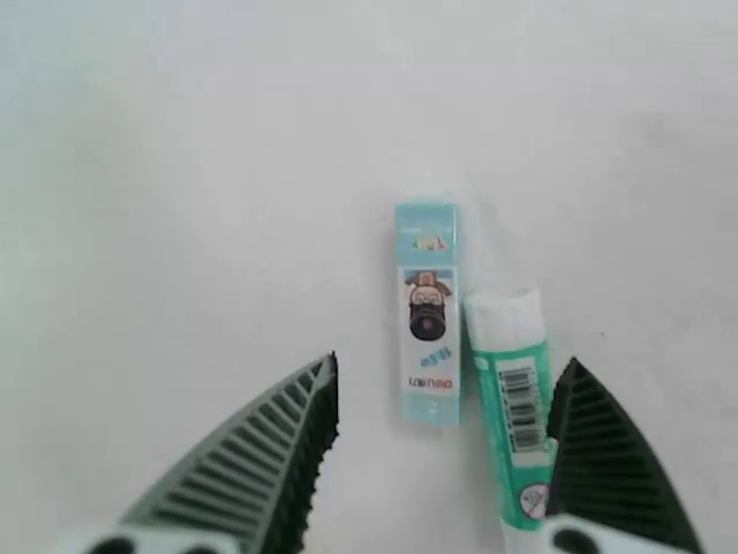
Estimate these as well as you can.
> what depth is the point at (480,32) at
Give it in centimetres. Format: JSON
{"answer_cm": 14.2}
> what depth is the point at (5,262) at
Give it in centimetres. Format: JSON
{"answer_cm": 18.8}
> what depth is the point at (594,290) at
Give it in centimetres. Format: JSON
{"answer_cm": 14.3}
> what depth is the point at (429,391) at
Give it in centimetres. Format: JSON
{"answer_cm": 15.6}
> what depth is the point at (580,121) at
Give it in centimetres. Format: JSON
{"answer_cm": 13.9}
